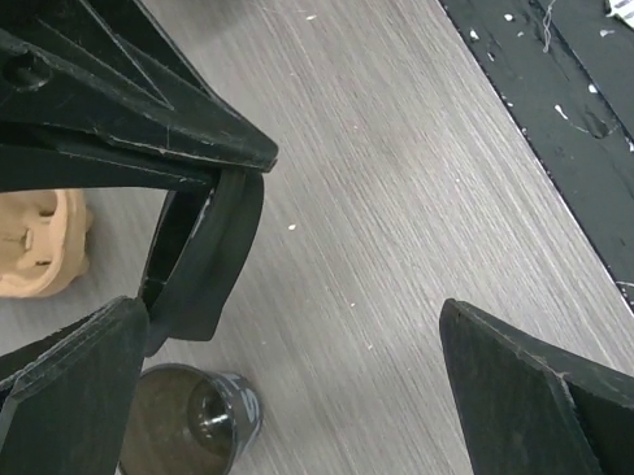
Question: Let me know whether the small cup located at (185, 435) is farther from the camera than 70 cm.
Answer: no

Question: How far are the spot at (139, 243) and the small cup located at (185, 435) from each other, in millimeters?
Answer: 172

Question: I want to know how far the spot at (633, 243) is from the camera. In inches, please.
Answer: 14.1

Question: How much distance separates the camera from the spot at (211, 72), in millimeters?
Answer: 464

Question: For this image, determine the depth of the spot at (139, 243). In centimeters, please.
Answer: 45.1

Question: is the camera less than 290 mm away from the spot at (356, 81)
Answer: no

